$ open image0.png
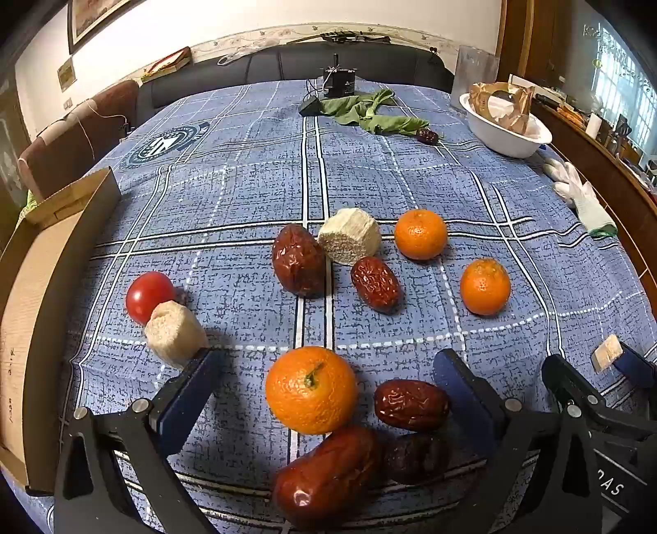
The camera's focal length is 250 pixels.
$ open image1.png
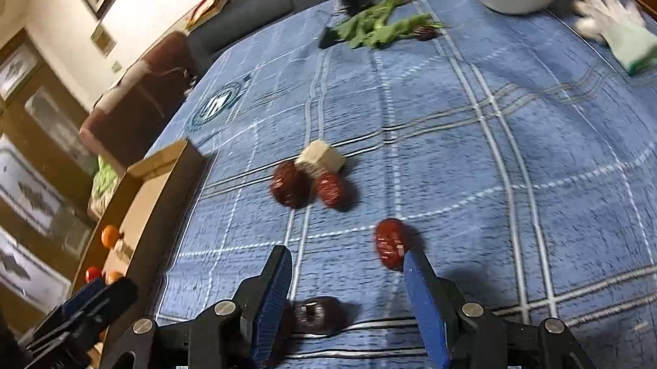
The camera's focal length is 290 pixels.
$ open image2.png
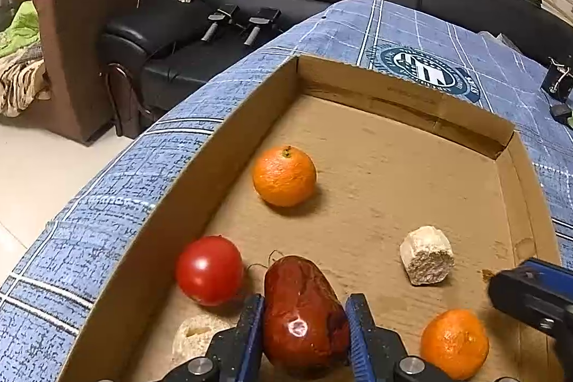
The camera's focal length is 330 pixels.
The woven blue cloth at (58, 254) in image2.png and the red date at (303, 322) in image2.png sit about 5.6 inches from each other.
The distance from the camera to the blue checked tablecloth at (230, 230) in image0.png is 6.5 inches.
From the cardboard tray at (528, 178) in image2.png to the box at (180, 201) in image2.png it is 9.2 inches.
